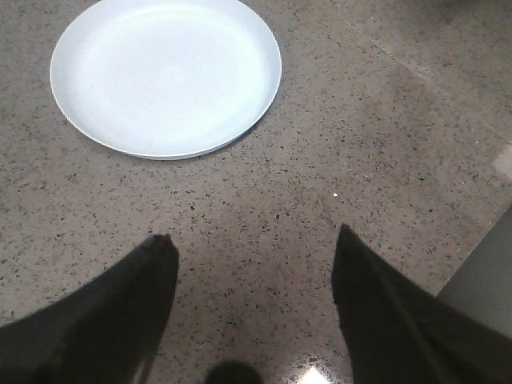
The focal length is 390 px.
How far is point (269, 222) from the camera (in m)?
0.282
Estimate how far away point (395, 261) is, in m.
0.274
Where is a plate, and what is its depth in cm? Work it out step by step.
Location: (158, 79)
Opposite edges: (50, 79), (280, 79)
Span in pixels = 280 - 50 = 230 px
Physical span ≈ 18.1 cm
Distance from the camera = focal length * physical span / span in pixels = 390 * 18.1 / 230 = 30.7 cm
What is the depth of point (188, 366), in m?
0.236
